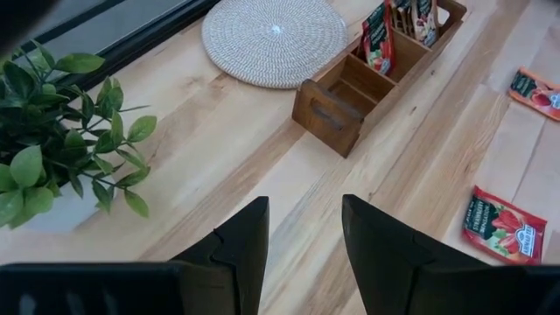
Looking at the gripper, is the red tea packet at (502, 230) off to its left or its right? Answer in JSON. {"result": "right"}
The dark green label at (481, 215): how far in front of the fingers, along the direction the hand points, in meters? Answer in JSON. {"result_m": 0.153}
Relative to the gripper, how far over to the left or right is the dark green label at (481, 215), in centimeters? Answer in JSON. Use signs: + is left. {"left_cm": -19.3}
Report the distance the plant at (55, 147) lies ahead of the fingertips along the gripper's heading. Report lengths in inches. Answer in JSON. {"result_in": 3.3}
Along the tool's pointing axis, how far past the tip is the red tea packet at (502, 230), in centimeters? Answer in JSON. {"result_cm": 14.3}
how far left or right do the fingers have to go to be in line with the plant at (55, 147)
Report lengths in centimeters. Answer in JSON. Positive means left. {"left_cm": 16.4}
